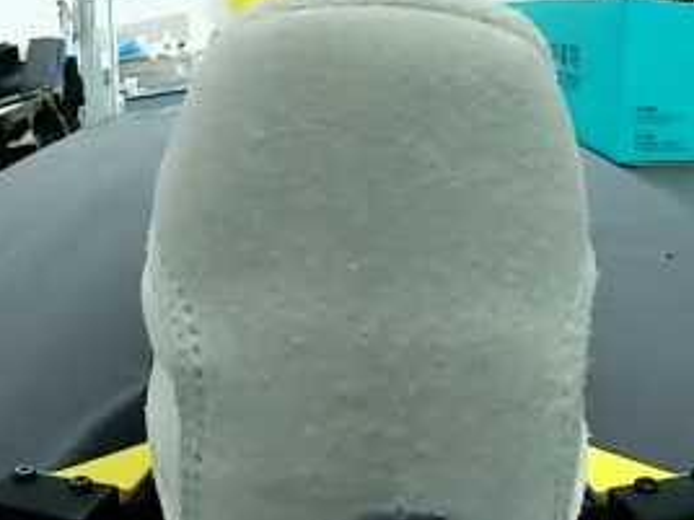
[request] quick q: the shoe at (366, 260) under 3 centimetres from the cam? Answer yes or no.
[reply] no
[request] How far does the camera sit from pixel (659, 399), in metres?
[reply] 0.155 metres
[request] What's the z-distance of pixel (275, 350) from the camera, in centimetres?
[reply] 6.4 centimetres
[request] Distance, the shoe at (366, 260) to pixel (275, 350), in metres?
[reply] 0.015 metres
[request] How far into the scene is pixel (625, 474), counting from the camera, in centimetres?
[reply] 8.8 centimetres
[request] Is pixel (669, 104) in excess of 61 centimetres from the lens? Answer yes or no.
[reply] no
